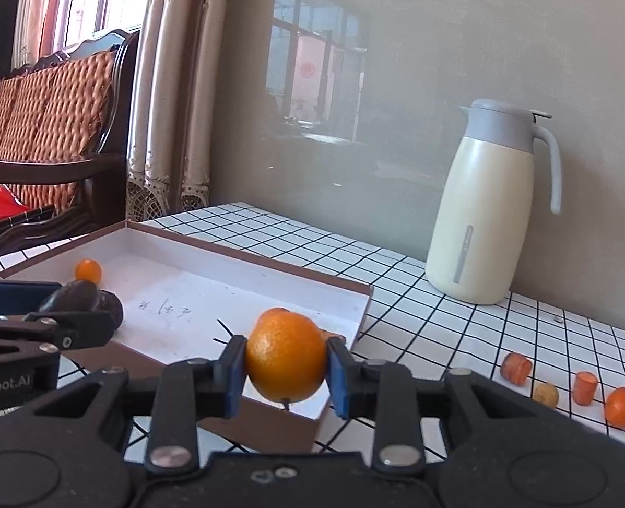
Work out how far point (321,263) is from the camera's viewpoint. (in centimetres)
Looks like 57.2 centimetres.
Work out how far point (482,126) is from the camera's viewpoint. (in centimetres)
Looks like 46.1 centimetres.
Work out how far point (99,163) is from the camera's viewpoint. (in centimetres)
Looks like 80.0 centimetres.
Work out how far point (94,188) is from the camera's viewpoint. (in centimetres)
Looks like 82.8 centimetres.
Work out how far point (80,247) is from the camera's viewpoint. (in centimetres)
Looks like 40.4 centimetres.
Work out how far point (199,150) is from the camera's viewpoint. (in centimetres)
Looks like 79.8 centimetres.
